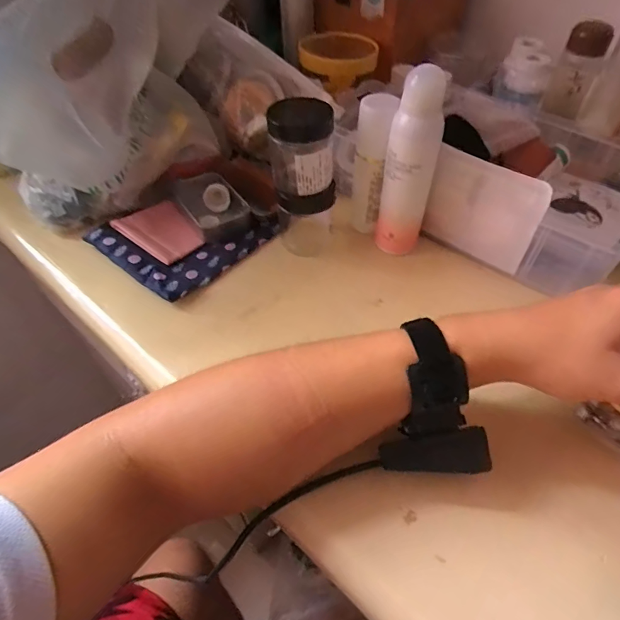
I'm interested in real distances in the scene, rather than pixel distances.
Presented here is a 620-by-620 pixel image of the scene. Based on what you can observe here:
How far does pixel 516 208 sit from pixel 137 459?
363 millimetres

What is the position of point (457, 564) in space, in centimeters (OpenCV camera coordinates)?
(9.3, 16.0, 26.1)

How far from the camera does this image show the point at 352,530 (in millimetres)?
277

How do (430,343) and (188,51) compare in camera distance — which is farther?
(188,51)

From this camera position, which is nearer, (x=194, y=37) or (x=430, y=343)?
(x=430, y=343)

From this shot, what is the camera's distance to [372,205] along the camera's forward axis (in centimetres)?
44.5

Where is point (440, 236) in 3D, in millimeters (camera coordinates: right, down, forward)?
(141, -78, 456)

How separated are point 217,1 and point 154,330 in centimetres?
36.8

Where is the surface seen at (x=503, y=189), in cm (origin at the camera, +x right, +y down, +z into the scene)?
(17.4, -10.8, 38.3)

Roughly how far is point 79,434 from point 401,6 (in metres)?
0.600

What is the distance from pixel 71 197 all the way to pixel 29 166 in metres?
0.042

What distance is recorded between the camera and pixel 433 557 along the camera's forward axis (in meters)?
0.266

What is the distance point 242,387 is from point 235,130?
375mm

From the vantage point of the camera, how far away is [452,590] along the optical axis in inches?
9.98

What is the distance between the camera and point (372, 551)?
272mm

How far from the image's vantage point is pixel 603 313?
0.252 m

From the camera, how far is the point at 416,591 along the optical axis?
257 millimetres

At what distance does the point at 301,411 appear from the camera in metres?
0.254

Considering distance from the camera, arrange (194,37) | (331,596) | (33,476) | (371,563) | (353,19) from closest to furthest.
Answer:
(33,476), (371,563), (194,37), (353,19), (331,596)

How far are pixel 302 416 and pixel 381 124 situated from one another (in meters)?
0.280

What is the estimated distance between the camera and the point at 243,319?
40.0 centimetres

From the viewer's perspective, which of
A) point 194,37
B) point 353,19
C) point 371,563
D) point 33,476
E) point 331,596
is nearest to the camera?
point 33,476

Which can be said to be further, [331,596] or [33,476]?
[331,596]
